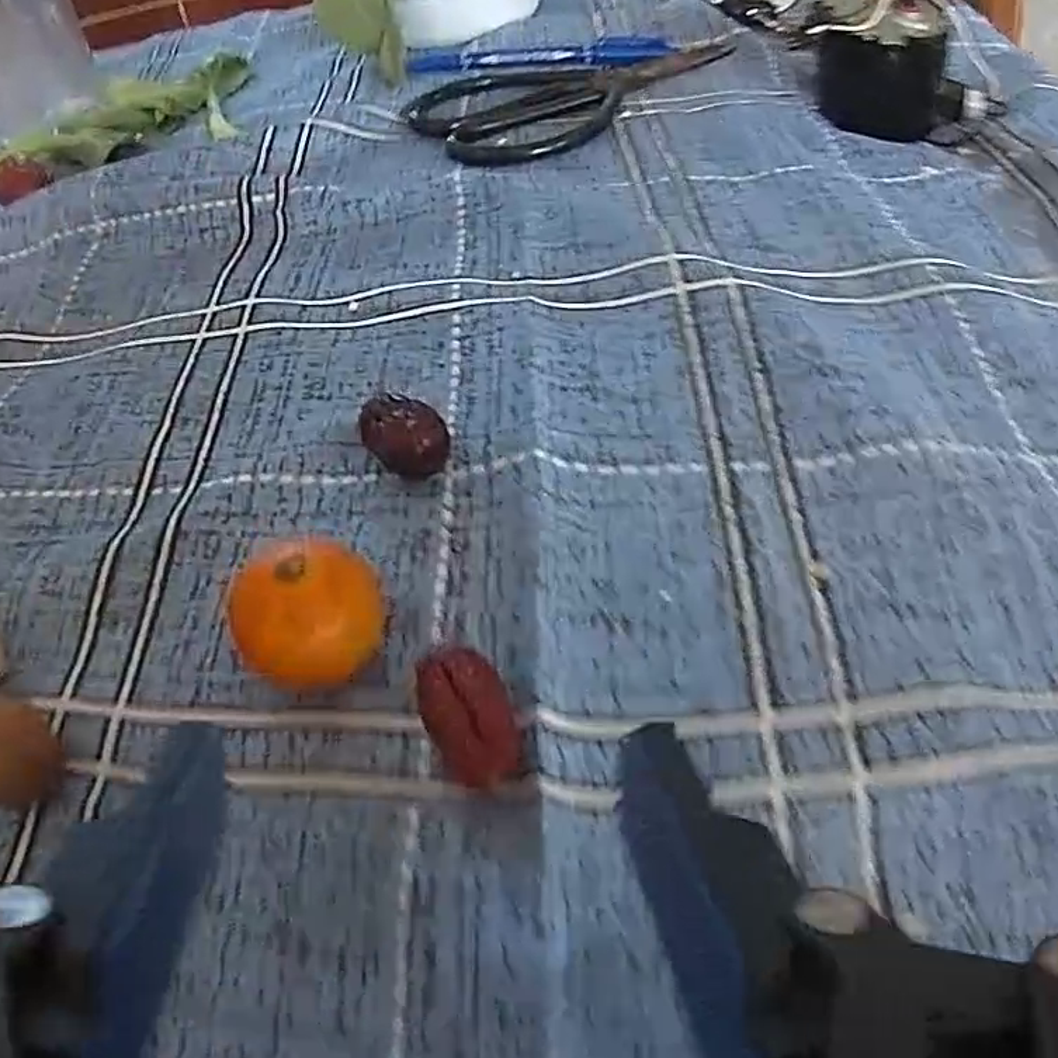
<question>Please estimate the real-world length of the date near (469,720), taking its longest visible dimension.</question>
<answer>Around 0.027 m, longest side.</answer>
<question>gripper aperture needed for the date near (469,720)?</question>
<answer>Approximately 0.016 m.</answer>
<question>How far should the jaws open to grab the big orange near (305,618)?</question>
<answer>Approximately 0.030 m.</answer>
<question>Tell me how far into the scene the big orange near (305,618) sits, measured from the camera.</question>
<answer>0.162 m from the camera.</answer>
